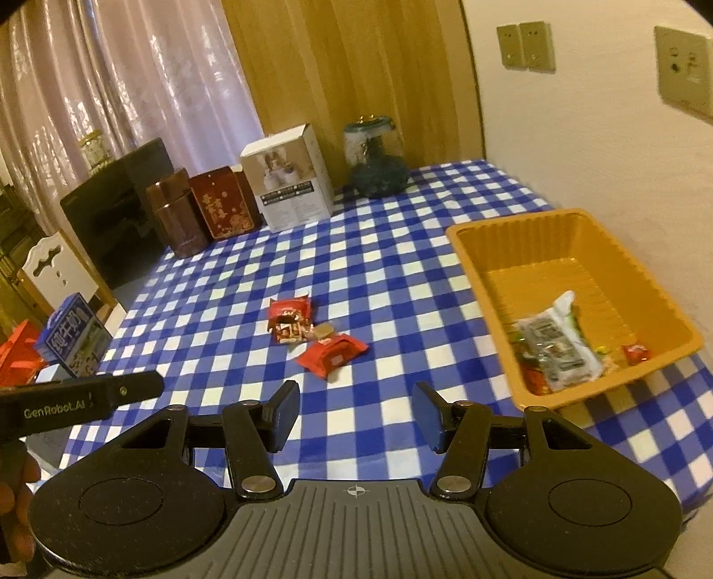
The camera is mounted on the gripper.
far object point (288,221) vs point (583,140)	Point (288,221).
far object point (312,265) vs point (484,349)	Point (312,265).
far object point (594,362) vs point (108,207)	Point (108,207).
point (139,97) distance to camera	114.9 centimeters.
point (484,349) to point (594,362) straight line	12.1 centimeters.
